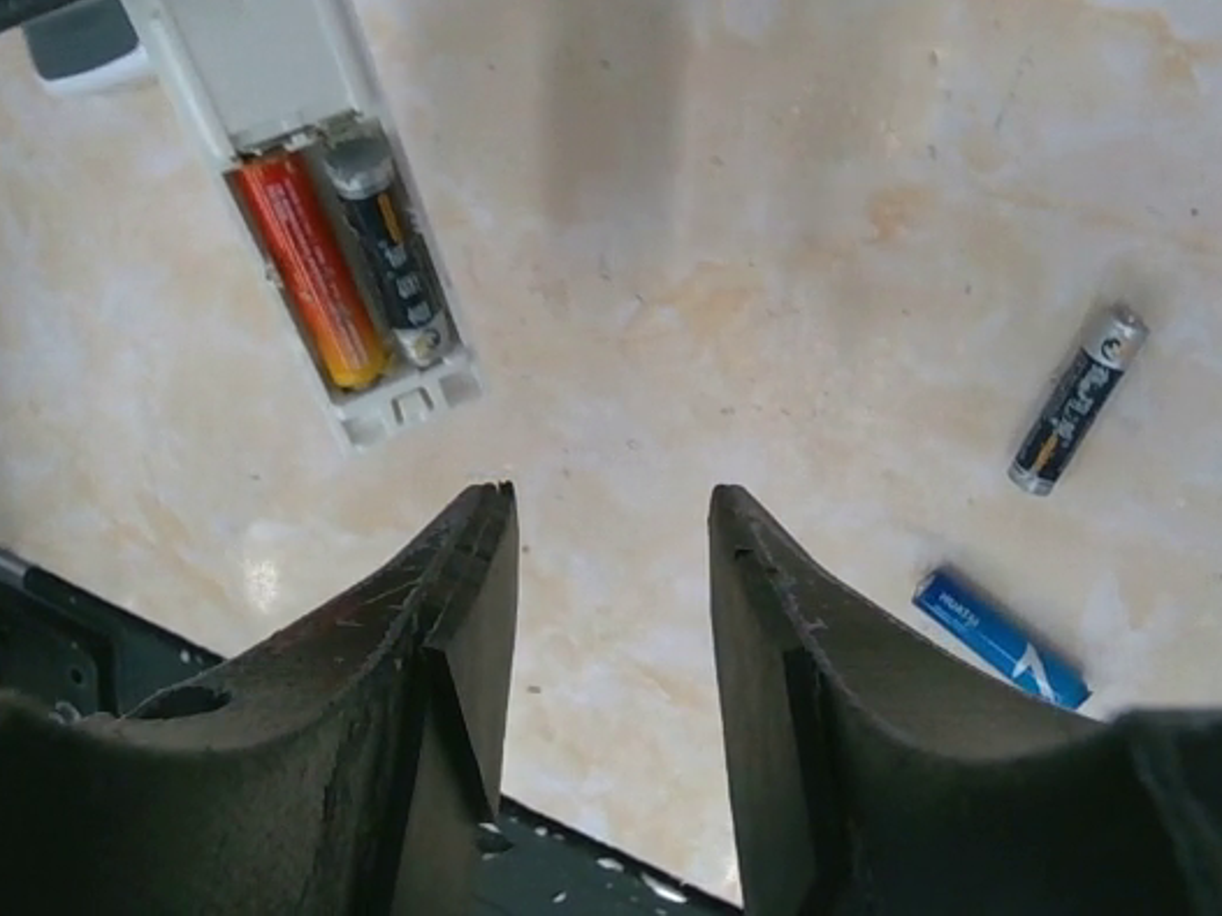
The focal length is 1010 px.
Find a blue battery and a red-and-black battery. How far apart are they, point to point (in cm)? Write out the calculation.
Blue battery: at (1002, 641), depth ≈ 23.0 cm
Red-and-black battery: at (309, 267), depth ≈ 15.6 cm
Gap in the image plane ≈ 15.7 cm
Depth gap = 23.0 − 15.6 = 7.4 cm
Straight-line distance = √(gap in the image plane² + depth gap²) = √(15.7² + 7.4²) = 17.4 cm
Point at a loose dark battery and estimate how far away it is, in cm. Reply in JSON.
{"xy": [1074, 402], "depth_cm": 20.8}
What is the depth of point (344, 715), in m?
0.068
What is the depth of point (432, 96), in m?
0.258
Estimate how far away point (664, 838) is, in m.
0.298
